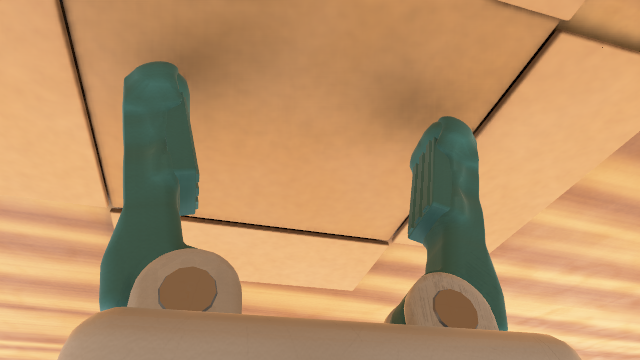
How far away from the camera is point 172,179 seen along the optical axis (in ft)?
0.267

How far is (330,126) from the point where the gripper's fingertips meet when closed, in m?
0.021

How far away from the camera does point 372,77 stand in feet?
0.410

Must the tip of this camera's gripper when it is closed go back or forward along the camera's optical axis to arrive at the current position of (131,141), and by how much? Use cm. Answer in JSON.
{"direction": "back", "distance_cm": 3.4}

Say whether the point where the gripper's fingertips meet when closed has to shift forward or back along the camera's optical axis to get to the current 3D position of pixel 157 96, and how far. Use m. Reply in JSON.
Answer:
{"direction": "back", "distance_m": 0.026}

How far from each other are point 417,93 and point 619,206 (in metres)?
0.142

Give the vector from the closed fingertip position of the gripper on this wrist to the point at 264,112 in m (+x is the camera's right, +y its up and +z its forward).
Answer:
(-0.017, 0.004, 0.014)

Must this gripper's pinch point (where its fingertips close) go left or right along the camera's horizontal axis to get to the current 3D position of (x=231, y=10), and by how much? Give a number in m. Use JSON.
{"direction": "left", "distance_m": 0.022}

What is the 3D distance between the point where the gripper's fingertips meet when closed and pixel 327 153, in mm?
33

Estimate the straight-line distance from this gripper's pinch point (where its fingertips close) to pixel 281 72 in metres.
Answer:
0.018

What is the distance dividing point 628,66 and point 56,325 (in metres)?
0.384

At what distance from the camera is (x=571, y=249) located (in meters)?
0.227

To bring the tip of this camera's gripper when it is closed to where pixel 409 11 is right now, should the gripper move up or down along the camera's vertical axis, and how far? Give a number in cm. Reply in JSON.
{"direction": "up", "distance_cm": 2.8}

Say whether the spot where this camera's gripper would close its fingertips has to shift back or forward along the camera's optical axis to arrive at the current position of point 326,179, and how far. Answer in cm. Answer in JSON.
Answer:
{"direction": "forward", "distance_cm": 4.3}

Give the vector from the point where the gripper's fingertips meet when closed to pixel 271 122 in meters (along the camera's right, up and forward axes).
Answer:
(-0.015, 0.001, 0.017)

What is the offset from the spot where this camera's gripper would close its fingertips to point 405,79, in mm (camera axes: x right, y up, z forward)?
(32, 14, 5)

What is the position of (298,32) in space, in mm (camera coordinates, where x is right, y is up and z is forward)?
(-6, 44, 112)

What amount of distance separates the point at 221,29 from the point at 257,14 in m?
0.012

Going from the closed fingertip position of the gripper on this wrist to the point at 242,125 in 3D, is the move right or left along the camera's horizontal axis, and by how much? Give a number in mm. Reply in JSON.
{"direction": "left", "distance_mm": 25}

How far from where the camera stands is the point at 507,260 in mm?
236
